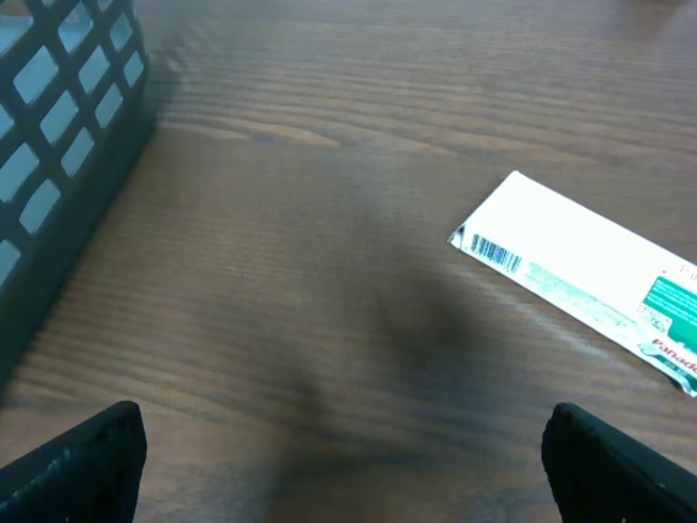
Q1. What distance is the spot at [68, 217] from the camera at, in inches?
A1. 9.2 in.

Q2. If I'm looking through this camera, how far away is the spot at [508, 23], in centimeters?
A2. 36.4 cm.

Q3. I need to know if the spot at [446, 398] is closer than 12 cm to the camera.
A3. No.

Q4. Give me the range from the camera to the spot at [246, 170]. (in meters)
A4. 0.288 m.

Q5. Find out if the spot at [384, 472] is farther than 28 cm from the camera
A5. No.

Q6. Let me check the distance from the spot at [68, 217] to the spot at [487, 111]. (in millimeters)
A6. 257 mm.

